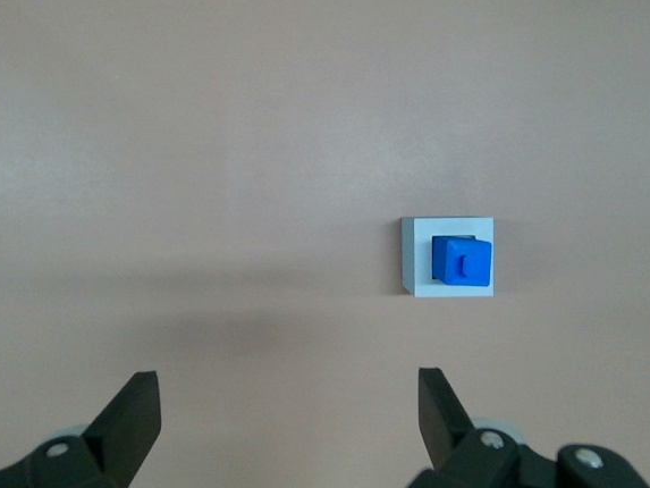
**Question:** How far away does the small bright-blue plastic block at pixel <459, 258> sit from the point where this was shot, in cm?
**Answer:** about 45.0 cm

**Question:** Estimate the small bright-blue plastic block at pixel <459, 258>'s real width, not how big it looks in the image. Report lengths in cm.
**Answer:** about 6.1 cm

